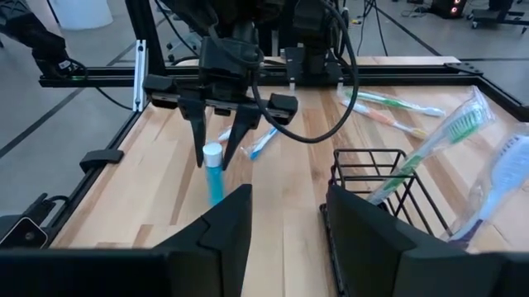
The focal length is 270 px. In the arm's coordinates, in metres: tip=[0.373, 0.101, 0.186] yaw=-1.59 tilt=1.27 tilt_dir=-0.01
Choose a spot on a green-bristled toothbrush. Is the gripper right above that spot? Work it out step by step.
Green-bristled toothbrush: pixel (473, 116)
Where the gripper would land: below the picture
Gap right in the picture: about 0.128 m
Gap up in the picture: about 0.077 m
Picture right, in the arm's axes = (cos(yaw), sin(yaw)) = (cos(-1.59), sin(-1.59)) = (-0.019, -1.000)
Picture up, in the arm's axes = (-sin(yaw), cos(yaw)) = (1.000, -0.019)
Move = gap right * picture right + gap up * picture up = 0.128 * (-0.019, -1.000) + 0.077 * (1.000, -0.019) = (0.075, -0.129) m
New position = tip + move = (0.373, 0.101) + (0.075, -0.129) = (0.448, -0.028) m
Length of the move = sqrt(0.075^2 + (-0.129)^2) = 0.149 m
Lined up (within 0.02 m)? 0.149 >= 0.02, so no
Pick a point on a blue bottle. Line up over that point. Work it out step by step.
Blue bottle: pixel (212, 149)
Where the gripper would land: below the picture
Gap right in the picture: about -0.074 m
Gap up in the picture: about 0.168 m
Picture right, in the arm's axes = (cos(yaw), sin(yaw)) = (cos(-1.59), sin(-1.59)) = (-0.019, -1.000)
Picture up, in the arm's axes = (-sin(yaw), cos(yaw)) = (1.000, -0.019)
Move = gap right * picture right + gap up * picture up = -0.074 * (-0.019, -1.000) + 0.168 * (1.000, -0.019) = (0.169, 0.071) m
New position = tip + move = (0.373, 0.101) + (0.169, 0.071) = (0.542, 0.172) m
Length of the move = sqrt(0.169^2 + 0.071^2) = 0.183 m
Already lined up (within 0.02 m)? 0.183 >= 0.02, so no
